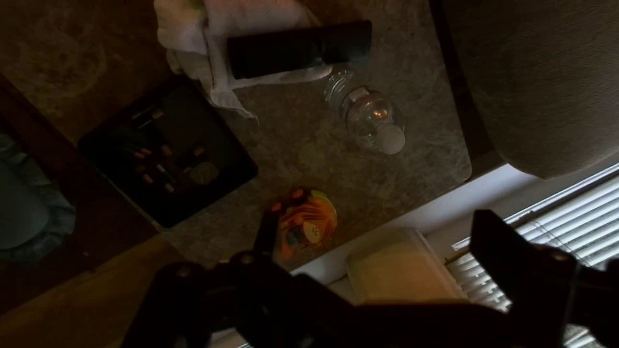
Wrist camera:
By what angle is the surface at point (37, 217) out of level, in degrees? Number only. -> 15
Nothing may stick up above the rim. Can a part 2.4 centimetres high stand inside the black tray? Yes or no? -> Yes
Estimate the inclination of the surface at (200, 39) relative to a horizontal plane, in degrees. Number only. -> 51
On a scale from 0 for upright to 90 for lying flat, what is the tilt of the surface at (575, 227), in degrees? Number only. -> 33
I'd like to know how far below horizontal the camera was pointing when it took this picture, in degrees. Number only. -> 59
